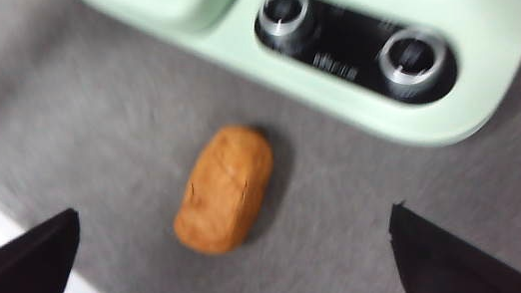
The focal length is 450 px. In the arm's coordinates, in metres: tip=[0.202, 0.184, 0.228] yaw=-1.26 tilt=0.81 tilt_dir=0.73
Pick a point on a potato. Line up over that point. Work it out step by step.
Potato: at (227, 184)
Where the gripper would land: (354, 257)
Offset right in the picture: about -0.072 m
Offset up in the picture: about 0.044 m
Picture right, in the arm's axes = (cos(yaw), sin(yaw)) = (cos(-1.26), sin(-1.26)) = (0.306, -0.952)
Picture up, in the arm's axes = (-sin(yaw), cos(yaw)) = (0.952, 0.306)
Move = offset right * picture right + offset up * picture up = -0.072 * (0.306, -0.952) + 0.044 * (0.952, 0.306) = (0.020, 0.082) m
New position = tip + move = (0.202, 0.184) + (0.020, 0.082) = (0.222, 0.266) m
Length of the move = sqrt(0.020^2 + 0.082^2) = 0.084 m
Lined up before moving (within 0.02 m)? 0.084 >= 0.02, so no
